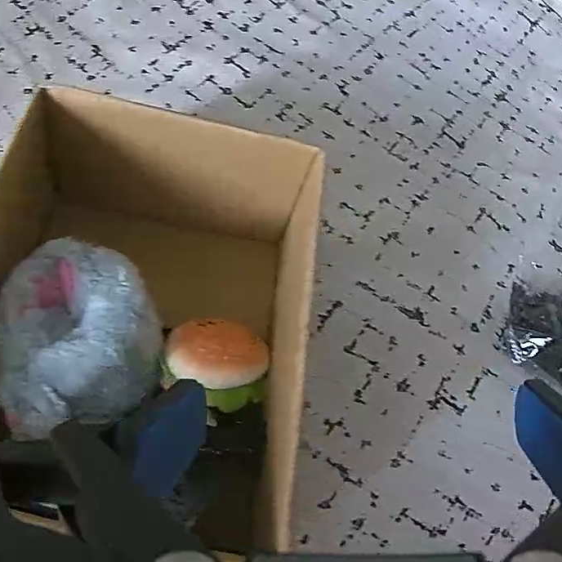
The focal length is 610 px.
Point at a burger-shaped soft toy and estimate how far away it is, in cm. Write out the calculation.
Location: (216, 354)
Endpoints: (164, 357), (266, 373)
Apparent size = √((266 − 164)² + (373 − 357)²) = 103 px
Real size ≈ 5.0 cm
Distance from the camera = focal length × real size / apparent size = 610 × 5.0 / 103 = 29.6 cm
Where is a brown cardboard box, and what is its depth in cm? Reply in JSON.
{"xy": [212, 210], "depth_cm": 33.5}
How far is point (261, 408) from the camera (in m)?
0.286
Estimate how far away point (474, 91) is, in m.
0.514
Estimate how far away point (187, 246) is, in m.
0.340
